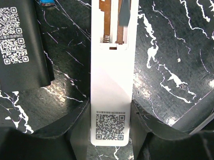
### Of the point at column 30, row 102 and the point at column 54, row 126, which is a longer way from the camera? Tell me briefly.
The point at column 30, row 102, I'd say.

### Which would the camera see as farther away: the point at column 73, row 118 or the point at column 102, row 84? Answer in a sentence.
That's the point at column 102, row 84.

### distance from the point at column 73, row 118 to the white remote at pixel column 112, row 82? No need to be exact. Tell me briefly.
Looks like 5 centimeters.

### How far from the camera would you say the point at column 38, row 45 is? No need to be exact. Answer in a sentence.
The point at column 38, row 45 sits about 13 centimeters away.

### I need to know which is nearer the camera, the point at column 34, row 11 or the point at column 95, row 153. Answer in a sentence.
The point at column 34, row 11 is nearer.

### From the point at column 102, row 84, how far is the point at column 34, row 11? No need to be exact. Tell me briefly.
Approximately 8 centimeters.

